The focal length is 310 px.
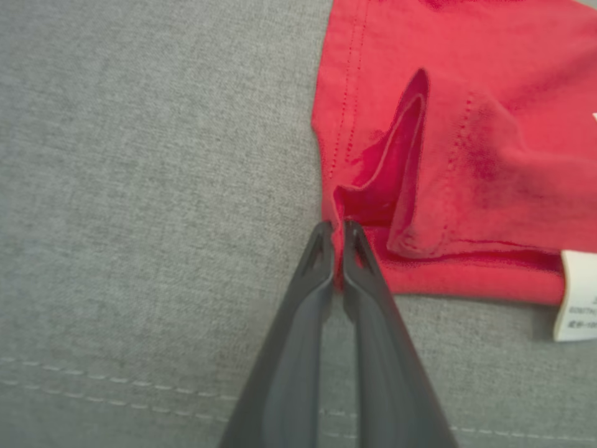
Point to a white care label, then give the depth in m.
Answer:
[592,295], 0.090 m

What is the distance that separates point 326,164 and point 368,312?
58 mm

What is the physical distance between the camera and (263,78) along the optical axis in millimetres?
120

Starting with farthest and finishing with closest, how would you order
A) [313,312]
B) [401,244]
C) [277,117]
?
[277,117]
[401,244]
[313,312]

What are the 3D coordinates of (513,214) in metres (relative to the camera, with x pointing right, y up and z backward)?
(0.072, 0.003, -0.095)

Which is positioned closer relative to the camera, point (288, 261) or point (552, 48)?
point (288, 261)

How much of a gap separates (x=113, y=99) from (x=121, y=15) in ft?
0.151

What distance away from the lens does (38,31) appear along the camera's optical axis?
11.9 centimetres

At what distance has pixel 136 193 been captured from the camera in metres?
0.100

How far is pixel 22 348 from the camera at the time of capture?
0.085m

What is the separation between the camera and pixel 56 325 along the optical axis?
88 mm

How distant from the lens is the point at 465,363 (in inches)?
3.66

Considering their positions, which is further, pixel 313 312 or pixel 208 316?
pixel 208 316

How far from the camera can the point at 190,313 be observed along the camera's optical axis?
0.091 m

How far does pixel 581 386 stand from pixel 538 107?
0.118 metres

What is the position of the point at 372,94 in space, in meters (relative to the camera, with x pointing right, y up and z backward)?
(0.030, 0.053, -0.120)

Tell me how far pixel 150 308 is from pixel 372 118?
10.0 cm

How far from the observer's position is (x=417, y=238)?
8.7 cm

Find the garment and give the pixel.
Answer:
[521, 155]
